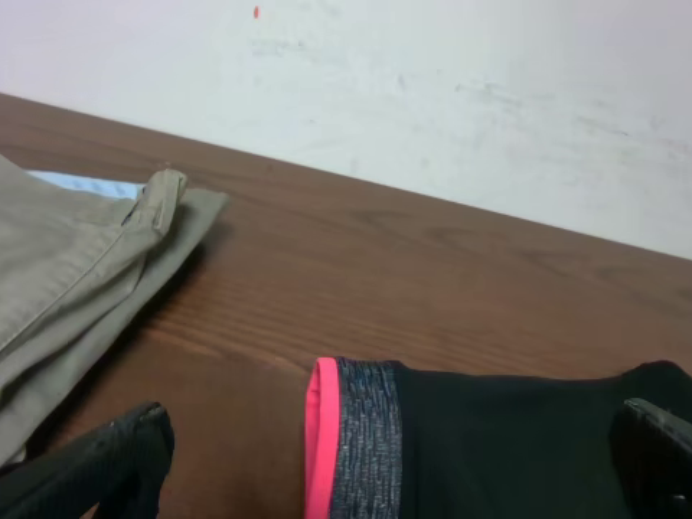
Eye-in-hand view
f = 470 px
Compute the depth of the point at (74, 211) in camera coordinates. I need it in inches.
13 in
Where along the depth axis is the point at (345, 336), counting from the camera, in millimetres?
362 mm
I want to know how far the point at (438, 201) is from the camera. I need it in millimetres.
602 mm
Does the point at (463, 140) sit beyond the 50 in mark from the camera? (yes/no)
No
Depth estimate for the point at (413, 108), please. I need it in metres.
0.56 m
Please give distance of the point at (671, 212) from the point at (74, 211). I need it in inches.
25 in
